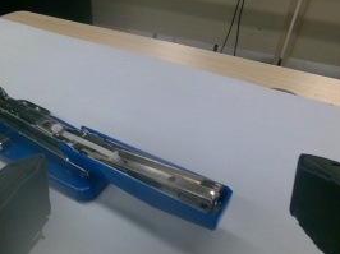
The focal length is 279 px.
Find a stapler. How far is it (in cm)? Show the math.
Pixel: (99, 161)
Edge pixels: (79, 200), (107, 136)
Span in the image = √((107 − 79)² + (200 − 136)²) = 70 px
Real span ≈ 4.7 cm
Distance from the camera = focal length × real span ÷ span in the image = 279 × 4.7 ÷ 70 = 18.7 cm
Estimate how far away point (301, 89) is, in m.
0.329
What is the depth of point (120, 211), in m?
0.184
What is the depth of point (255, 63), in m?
0.381
